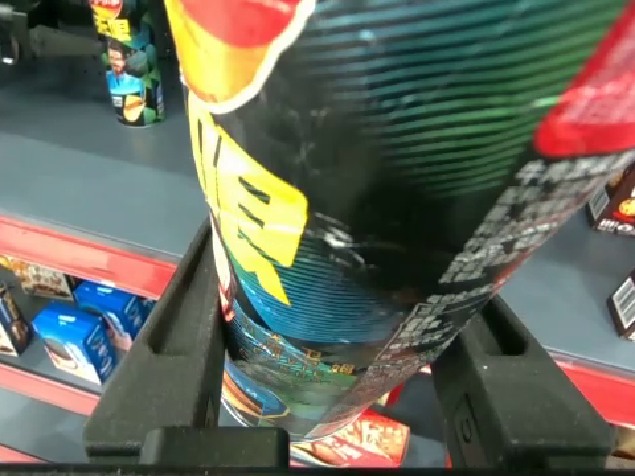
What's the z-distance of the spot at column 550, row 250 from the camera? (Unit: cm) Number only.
44.7
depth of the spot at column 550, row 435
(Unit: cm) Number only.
7.0
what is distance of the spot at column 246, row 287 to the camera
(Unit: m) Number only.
0.069
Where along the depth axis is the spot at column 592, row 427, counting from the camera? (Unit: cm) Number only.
7.1
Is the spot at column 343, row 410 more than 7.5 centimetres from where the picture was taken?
yes
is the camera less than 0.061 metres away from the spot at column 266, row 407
no
